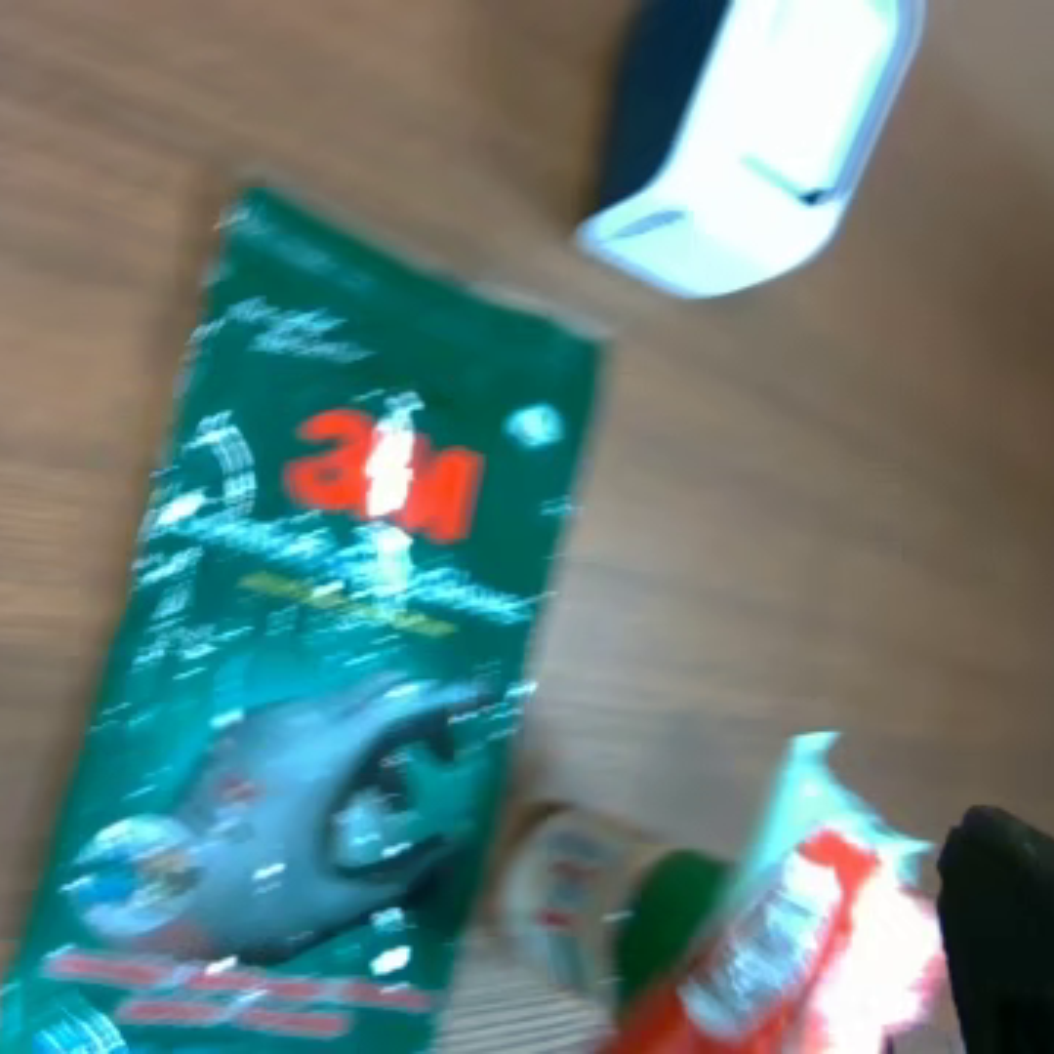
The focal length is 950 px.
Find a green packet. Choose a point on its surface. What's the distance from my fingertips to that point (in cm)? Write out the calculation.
Where the fingertips would meet: pixel (445, 866), depth ≈ 9.5 cm
Green packet: pixel (273, 824), depth ≈ 28.3 cm
Ahead = object depth − fingertip depth = 28.3 − 9.5 = 18.8 cm
Right of the fingertips ≈ -5.3 cm
Down from the fingertips ≈ 5.4 cm
Total distance = √(ahead² + right² + down²) = √(18.8² + (-5.3)² + 5.4²) = 20.3 cm
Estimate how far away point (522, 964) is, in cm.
36.8
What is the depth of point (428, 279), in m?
0.309
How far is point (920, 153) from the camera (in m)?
0.533
